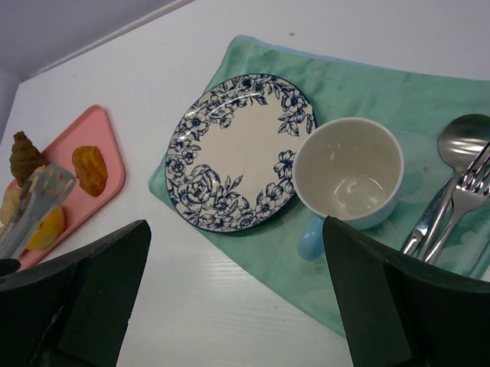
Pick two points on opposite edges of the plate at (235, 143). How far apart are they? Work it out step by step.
Actual span ≈ 21.1 cm
Edges: (212, 231), (261, 74)
Span in pixels = √((261 - 212)² + (231 - 74)²) = 164 px
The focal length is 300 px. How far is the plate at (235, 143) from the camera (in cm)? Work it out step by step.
Depth = focal length × actual span / span in pixels = 300 × 21.1 / 164 = 38.6 cm
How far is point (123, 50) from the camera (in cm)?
61.6
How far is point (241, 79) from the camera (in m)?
0.409
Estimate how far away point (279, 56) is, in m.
0.409
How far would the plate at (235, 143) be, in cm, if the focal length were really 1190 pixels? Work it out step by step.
Depth = focal length × actual span / span in pixels = 1190 × 21.1 / 164 = 153.1 cm
